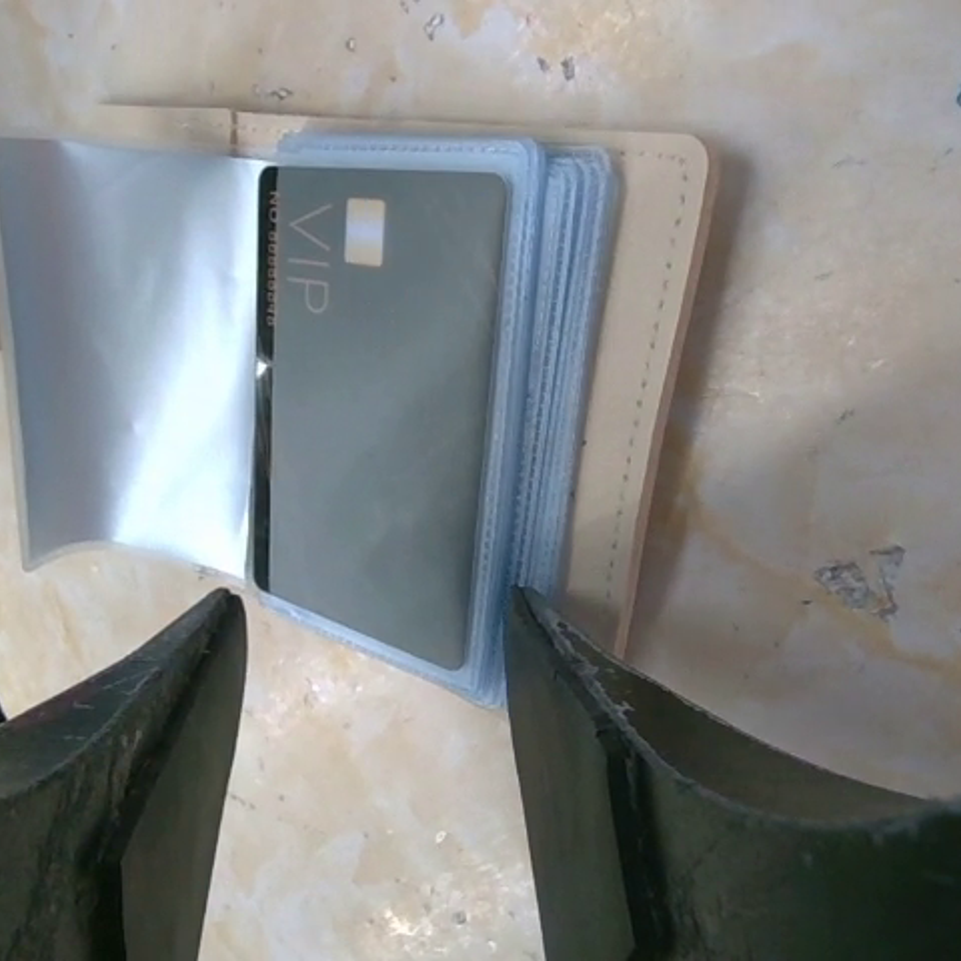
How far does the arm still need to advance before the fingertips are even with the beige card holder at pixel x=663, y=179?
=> around 0.033 m
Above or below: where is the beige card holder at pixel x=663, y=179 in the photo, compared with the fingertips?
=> above
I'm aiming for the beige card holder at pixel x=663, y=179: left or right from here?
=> right
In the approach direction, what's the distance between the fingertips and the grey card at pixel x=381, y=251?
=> around 0.045 m
